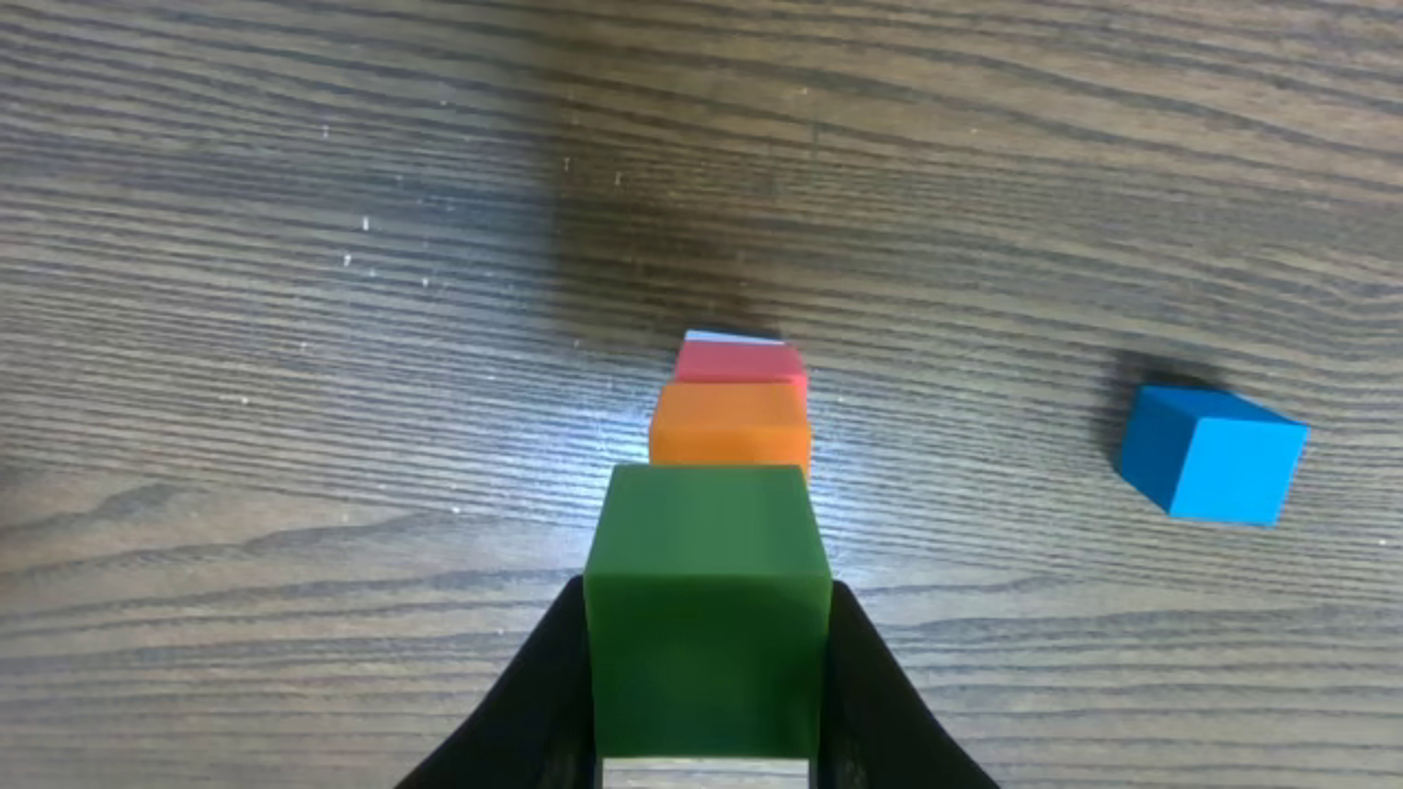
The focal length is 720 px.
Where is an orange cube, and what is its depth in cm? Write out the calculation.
Position in the image: (731, 424)
Edges: (655, 419), (810, 430)
Size in the image = √((810 - 655)² + (430 - 419)²) = 155 px
Physical size ≈ 2.7 cm
Distance = focal length × physical size / size in the image = 720 × 2.7 / 155 = 12.5 cm
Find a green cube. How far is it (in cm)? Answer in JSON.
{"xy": [706, 592], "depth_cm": 8.3}
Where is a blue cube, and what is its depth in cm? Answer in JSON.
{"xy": [1211, 452], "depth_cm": 16.7}
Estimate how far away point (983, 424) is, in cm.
19.4
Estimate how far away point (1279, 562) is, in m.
0.20
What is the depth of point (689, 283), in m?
0.18
